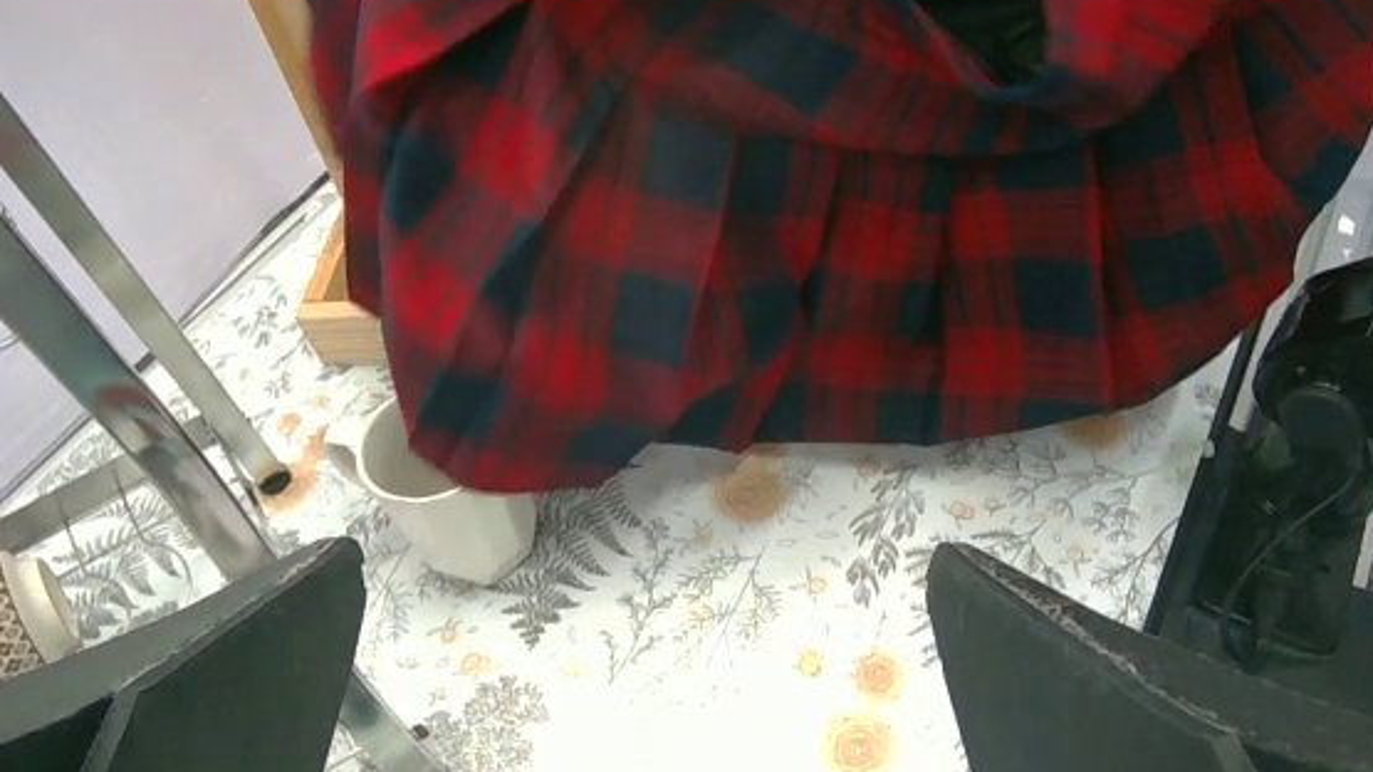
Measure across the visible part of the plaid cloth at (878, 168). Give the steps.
Physical size ≈ 47.3 cm
Edges: (345, 168), (1349, 168)
Size in the image = 1349 − 345 = 1004 px
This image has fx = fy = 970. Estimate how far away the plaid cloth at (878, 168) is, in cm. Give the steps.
Depth = focal length × physical size ÷ size in the image = 970 × 47.3 ÷ 1004 = 45.7 cm
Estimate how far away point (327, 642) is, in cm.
13.5
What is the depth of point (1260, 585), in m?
0.52
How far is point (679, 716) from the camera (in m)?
0.53
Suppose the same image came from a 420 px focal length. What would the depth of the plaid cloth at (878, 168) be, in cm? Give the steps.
Depth = focal length × physical size ÷ size in the image = 420 × 47.3 ÷ 1004 = 19.8 cm
